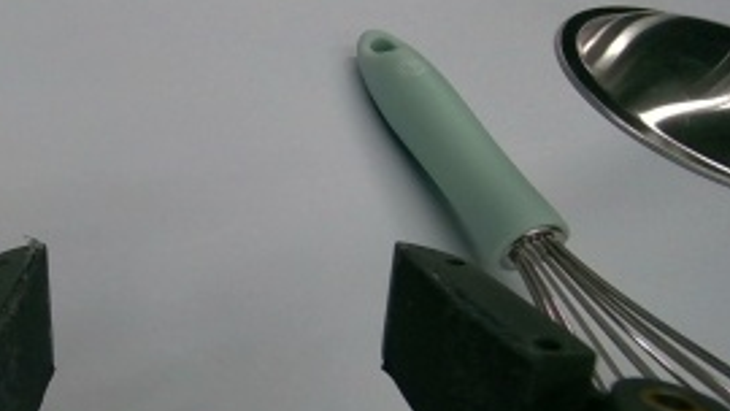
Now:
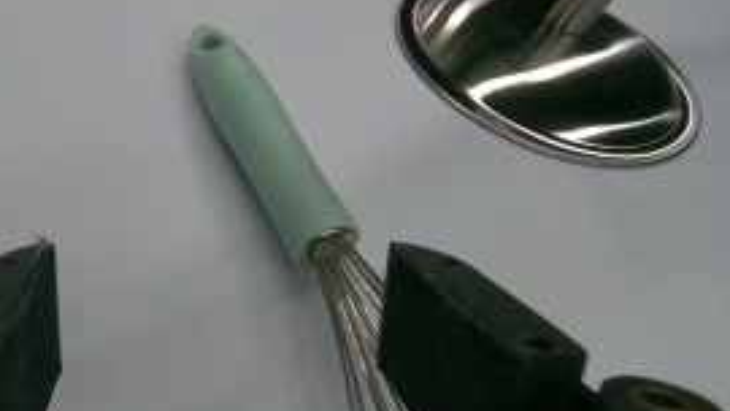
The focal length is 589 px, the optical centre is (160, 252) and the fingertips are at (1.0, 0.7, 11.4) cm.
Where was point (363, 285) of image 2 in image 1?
[573, 286]
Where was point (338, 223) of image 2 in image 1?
[547, 221]
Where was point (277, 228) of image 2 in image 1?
[466, 228]
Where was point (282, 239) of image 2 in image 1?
[474, 239]
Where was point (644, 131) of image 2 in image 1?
out of view
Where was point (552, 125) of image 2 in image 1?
[729, 156]
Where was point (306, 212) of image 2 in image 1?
[507, 211]
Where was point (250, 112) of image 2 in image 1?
[434, 111]
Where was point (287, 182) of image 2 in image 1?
[484, 180]
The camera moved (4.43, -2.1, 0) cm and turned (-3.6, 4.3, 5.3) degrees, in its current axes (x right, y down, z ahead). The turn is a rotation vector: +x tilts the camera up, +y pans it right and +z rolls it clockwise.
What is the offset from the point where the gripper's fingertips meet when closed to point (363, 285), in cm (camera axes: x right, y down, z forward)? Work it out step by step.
Same point in image 1: (573, 286)
Lens distortion: small
Corrected for the turn = (573, 286) rotated by (3.6, -4.3, -5.3) degrees = (510, 214)
Shift in x = 510 - 363 = 147 px
Pixels from centre = 510 - 160 = 350 px
Depth = (focal length * move right - pixels from centre * move ahead) / shift = (589 * 4.43 - 350 * 0) / 147 = (2609.27 - 0) / 147 = 2609.27 / 147 = 17.8 cm
Right of the camera = (x - centre x) * depth / focal length = (363 - 160) * 17.8 / 589 = 6.1 cm
Down from the camera = (y - centre y) * depth / focal length = (285 - 252) * 17.8 / 589 = 1.0 cm
From the fingertips = (right, down, depth) - fingertips = (6.1, 1.0, 17.8) - (1.0, 0.7, 11.4) = (5.1, 0.3, 6.4) cm
Between the fingers? no
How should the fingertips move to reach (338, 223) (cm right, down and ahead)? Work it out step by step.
Same point in image 1: (547, 221)
Lens distortion: small
Corrected for the turn = (547, 221) rotated by (3.6, -4.3, -5.3) degrees = (483, 154)
Shift in x = 483 - 338 = 145 px
Pixels from centre = 483 - 160 = 323 px
Depth = (focal length * move right - pixels from centre * move ahead) / shift = (589 * 4.43 - 323 * 0) / 145 = (2609.27 - 0) / 145 = 2609.27 / 145 = 18.0 cm
Right of the camera = (x - centre x) * depth / focal length = (338 - 160) * 18.0 / 589 = 5.4 cm
Down from the camera = (y - centre y) * depth / focal length = (223 - 252) * 18.0 / 589 = -0.9 cm
From the fingertips = (right, down, depth) - fingertips = (5.4, -0.9, 18.0) - (1.0, 0.7, 11.4) = (4.4, -1.6, 6.6) cm
Between the fingers? no
